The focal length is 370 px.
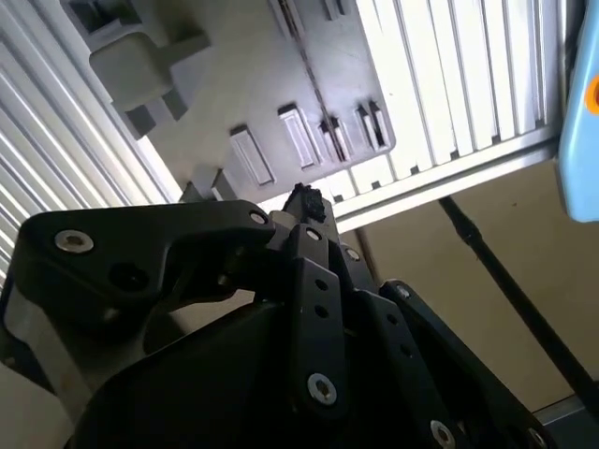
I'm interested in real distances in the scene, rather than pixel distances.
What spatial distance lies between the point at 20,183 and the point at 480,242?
2.203ft

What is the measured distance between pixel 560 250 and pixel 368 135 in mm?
1383

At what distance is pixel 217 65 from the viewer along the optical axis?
0.30 meters

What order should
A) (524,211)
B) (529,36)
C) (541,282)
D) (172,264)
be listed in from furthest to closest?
(541,282)
(524,211)
(529,36)
(172,264)

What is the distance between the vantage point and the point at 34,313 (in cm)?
6.8

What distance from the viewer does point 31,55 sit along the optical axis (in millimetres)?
299

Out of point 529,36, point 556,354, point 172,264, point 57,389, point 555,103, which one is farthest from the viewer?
point 556,354

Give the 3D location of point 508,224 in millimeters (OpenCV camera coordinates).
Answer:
(746, 1, 1306)

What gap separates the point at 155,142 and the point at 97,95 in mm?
60

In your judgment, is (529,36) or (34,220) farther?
(529,36)

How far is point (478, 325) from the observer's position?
1573 millimetres

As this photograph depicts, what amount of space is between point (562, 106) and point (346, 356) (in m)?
0.37

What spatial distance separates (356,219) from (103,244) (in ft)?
1.09

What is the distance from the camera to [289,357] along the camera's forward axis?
0.07 m

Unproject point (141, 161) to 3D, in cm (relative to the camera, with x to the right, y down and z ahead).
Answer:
(-14.9, -5.9, 35.0)

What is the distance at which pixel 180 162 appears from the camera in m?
0.35

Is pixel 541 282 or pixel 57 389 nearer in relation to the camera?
pixel 57 389

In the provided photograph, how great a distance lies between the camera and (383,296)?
0.367 ft

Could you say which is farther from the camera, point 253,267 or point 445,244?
point 445,244

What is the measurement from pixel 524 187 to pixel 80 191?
1309 millimetres

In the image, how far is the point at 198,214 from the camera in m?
0.10

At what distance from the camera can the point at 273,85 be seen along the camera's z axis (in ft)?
1.02

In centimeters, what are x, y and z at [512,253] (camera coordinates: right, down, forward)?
(79.8, 10.9, 137.1)
